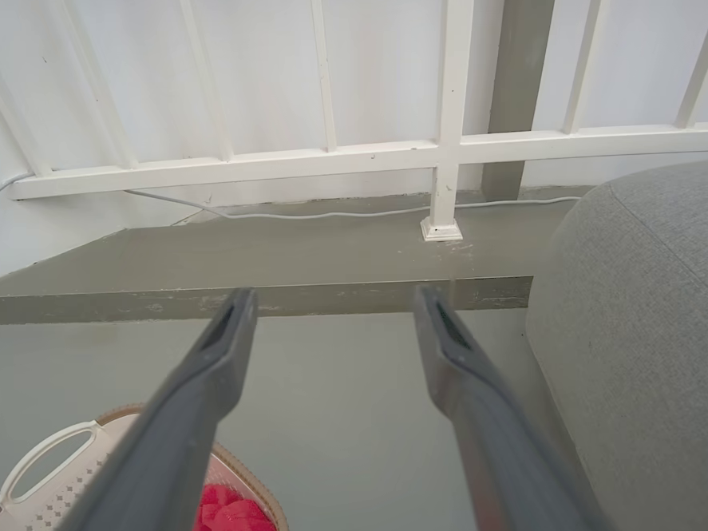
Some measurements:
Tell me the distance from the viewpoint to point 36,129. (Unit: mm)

709 mm

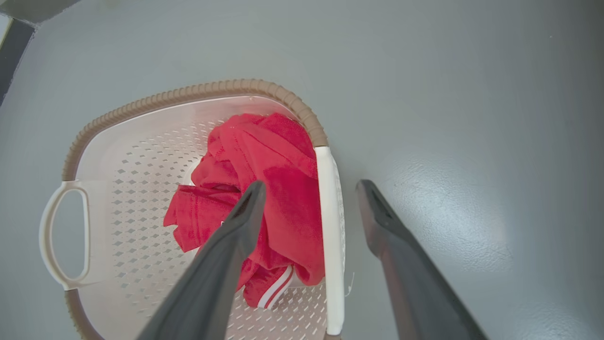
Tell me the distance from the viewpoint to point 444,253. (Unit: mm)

241 mm

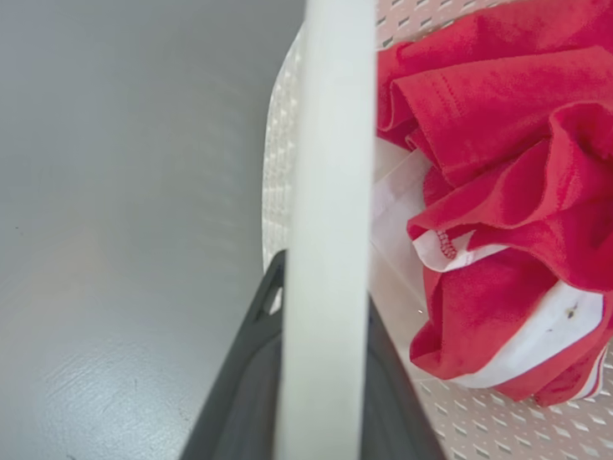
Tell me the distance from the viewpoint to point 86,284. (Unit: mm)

198 mm

